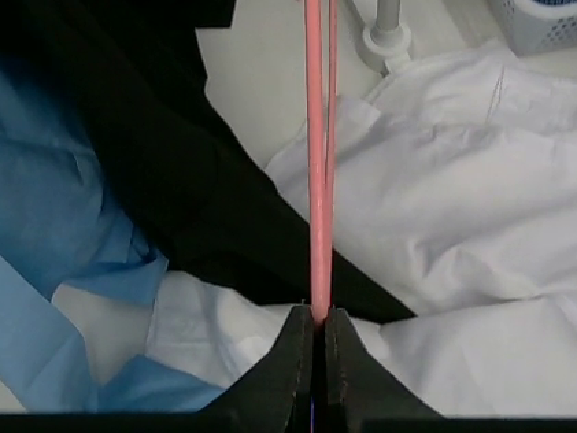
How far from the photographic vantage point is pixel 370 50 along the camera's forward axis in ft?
1.96

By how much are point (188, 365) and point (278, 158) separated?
224 millimetres

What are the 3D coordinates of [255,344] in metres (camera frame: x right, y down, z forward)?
(-0.026, 0.103, 0.427)

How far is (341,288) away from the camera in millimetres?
419

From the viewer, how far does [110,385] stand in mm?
465

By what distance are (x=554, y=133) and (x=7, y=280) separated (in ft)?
1.54

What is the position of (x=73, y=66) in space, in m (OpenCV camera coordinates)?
(-0.094, -0.065, 0.246)

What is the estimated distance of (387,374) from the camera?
0.09 meters

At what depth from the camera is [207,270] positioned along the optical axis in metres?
0.40

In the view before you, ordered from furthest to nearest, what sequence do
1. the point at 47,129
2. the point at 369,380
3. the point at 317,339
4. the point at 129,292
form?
the point at 129,292 > the point at 47,129 > the point at 317,339 > the point at 369,380

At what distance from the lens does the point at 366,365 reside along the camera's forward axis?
0.10 m

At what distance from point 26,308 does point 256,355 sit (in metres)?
0.19

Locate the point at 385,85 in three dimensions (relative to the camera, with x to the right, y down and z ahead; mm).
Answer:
(108, -143, 592)

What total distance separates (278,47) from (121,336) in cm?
36.7

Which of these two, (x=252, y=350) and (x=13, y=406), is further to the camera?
(x=13, y=406)

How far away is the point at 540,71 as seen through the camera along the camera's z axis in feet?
1.95

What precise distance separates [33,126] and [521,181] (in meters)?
0.40

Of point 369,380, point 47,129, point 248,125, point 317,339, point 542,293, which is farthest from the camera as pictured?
point 248,125

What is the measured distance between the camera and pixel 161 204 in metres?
0.32

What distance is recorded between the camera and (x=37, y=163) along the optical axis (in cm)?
35.1

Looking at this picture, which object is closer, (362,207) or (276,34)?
(362,207)

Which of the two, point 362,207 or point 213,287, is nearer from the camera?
point 213,287

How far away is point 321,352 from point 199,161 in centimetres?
20.0
